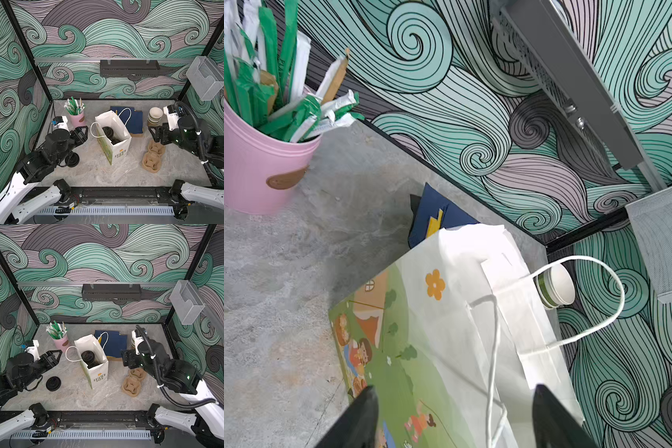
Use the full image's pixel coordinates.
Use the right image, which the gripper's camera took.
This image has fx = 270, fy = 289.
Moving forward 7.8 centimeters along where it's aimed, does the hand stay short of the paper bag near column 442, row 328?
yes
